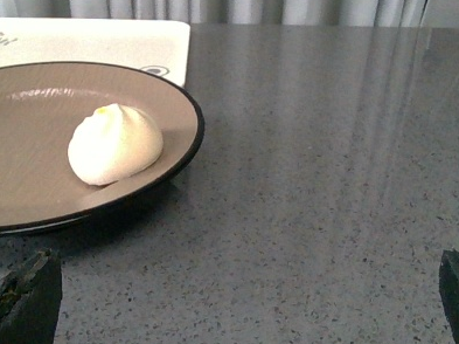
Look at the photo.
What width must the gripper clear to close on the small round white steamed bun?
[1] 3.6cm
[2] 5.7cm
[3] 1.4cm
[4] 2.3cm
[2] 5.7cm
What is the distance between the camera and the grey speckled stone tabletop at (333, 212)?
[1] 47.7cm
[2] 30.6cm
[2] 30.6cm
